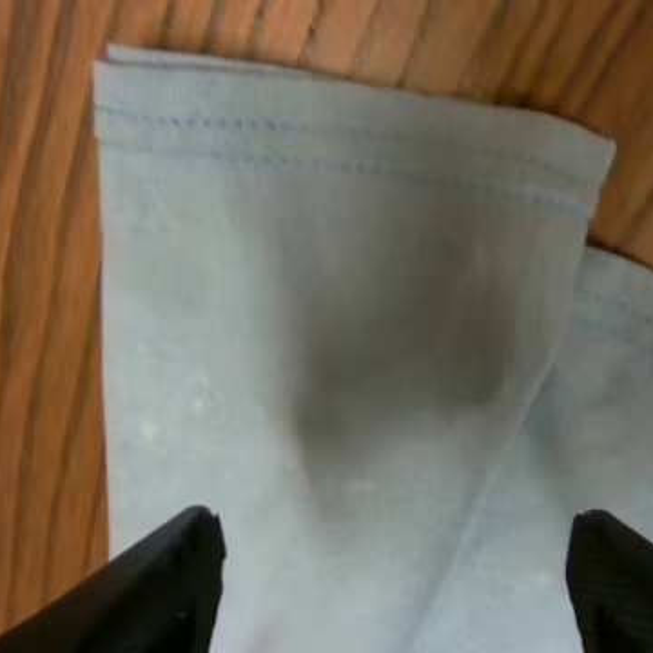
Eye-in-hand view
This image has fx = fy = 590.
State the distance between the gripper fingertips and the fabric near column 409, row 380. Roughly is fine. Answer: 4 cm
